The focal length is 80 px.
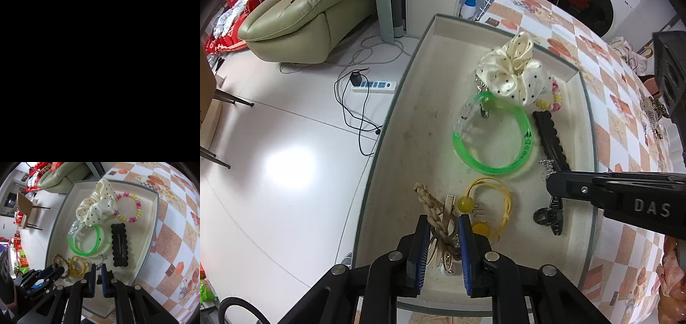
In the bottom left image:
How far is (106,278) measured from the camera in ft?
0.266

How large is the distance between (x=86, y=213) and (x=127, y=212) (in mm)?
82

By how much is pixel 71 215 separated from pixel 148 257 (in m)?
0.208

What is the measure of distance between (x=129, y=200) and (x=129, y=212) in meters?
0.031

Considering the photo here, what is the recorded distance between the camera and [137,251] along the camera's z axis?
0.435ft

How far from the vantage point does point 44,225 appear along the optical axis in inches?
45.24

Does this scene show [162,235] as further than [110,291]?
Yes

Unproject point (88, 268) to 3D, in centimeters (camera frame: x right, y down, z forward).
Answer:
(-2.1, 4.7, 16.6)

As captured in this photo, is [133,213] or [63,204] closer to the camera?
[133,213]

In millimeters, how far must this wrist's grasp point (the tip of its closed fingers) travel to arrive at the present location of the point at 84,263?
42

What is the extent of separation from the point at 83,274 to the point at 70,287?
3.78 inches

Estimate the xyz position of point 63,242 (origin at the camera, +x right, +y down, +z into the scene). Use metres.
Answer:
(-0.096, -0.012, 0.195)

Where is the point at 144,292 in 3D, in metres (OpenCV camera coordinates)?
(0.044, 0.043, 0.053)

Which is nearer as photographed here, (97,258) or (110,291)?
(110,291)

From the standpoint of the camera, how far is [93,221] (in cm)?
12.3

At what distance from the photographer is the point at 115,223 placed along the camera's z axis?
0.146 m

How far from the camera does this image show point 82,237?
17.1cm

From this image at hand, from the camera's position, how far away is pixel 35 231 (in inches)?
51.62

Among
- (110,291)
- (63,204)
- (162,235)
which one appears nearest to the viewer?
(110,291)

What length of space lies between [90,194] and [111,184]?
0.065m

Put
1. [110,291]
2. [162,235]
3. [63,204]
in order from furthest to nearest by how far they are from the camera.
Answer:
[63,204] → [162,235] → [110,291]

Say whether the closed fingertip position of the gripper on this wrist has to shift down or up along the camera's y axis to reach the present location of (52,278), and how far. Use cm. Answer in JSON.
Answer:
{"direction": "down", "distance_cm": 2.5}

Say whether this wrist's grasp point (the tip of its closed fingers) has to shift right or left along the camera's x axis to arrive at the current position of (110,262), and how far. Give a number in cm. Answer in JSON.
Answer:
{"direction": "right", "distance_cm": 2.3}

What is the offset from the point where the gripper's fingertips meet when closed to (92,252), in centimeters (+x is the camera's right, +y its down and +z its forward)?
(-1.2, -2.6, 2.1)

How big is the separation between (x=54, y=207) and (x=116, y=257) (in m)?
1.409

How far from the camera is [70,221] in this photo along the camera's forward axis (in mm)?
189

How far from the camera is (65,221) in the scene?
194 mm
